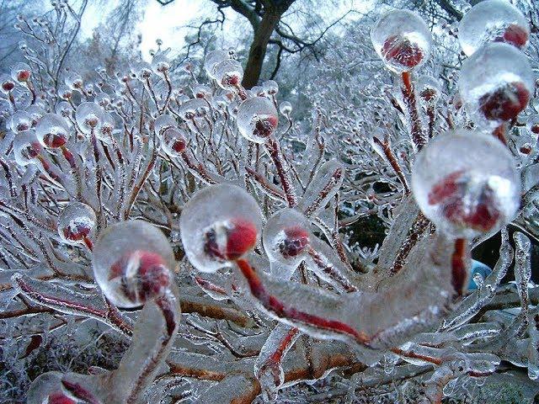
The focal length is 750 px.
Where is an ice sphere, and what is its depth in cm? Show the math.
Position in the image: (466, 183)
Opposite edges: (421, 151), (512, 217)
Apparent size = sqrt((512 - 421)^2 + (217 - 151)^2) = 112 px
True size ≈ 2.6 cm
Distance from the camera = focal length * true size / apparent size = 750 * 2.6 / 112 = 17.4 cm
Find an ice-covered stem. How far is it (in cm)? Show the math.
Position in the image: (413, 111)
Opposite edges: (404, 71), (420, 149)
Apparent size = sqrt((420 - 404)^2 + (149 - 71)^2) = 80 px
True size ≈ 2.8 cm
Distance from the camera = focal length * true size / apparent size = 750 * 2.8 / 80 = 26.2 cm
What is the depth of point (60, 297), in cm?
30.4
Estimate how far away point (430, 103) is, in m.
0.30
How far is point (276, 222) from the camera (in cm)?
24.7
